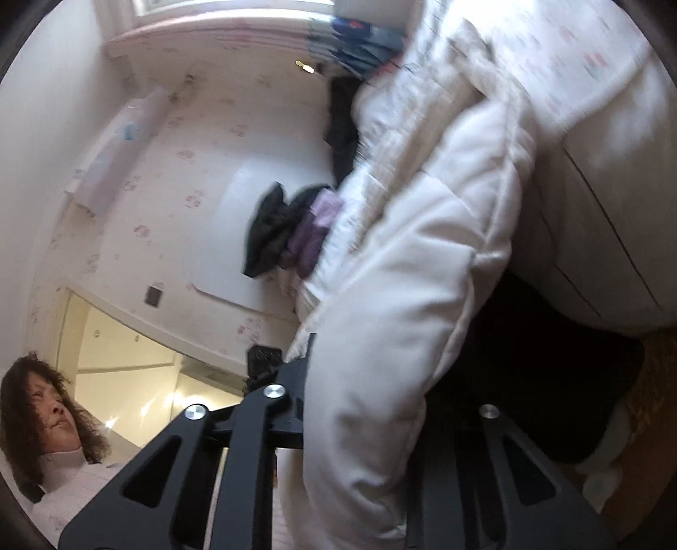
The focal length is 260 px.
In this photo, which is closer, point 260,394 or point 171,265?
point 260,394

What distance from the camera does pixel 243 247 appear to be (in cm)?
117.5

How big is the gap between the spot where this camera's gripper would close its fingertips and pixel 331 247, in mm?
725

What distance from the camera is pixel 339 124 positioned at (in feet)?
3.641

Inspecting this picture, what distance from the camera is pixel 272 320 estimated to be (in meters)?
1.120

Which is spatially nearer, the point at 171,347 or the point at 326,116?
the point at 171,347

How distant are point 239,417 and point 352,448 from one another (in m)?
0.035

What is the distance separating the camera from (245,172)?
4.190ft

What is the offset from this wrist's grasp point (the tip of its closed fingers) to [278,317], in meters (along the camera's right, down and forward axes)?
(-0.255, 0.136, 0.994)

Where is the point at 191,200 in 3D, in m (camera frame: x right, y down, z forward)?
(-0.769, -0.410, 1.196)

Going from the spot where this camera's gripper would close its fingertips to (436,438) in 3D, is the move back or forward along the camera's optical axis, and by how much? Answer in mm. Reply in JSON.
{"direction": "back", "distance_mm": 69}

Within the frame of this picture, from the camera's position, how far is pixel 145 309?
3.379ft

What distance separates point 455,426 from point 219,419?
3.00 inches

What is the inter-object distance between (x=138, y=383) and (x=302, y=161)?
2986 millimetres

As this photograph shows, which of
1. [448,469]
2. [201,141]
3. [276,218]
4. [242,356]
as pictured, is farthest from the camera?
[201,141]

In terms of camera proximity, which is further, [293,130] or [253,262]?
[293,130]

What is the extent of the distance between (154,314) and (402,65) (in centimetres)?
155.6

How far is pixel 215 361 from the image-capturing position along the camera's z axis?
1.040 m

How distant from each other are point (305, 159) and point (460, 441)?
1.468 metres

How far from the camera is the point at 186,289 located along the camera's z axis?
108.9 centimetres

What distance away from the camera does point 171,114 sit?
1.309 meters

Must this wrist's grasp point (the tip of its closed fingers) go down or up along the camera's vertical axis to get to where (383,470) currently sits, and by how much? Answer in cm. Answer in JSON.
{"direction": "down", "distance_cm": 1.8}

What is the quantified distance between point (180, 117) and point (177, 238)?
96.0 cm

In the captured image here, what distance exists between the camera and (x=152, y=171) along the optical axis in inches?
47.21

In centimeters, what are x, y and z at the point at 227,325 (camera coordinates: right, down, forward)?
(-48.7, 20.9, 108.4)

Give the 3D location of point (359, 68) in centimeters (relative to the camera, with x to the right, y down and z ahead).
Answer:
(11.3, -103.7, 98.8)

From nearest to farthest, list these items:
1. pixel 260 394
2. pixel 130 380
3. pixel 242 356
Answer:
1. pixel 260 394
2. pixel 242 356
3. pixel 130 380
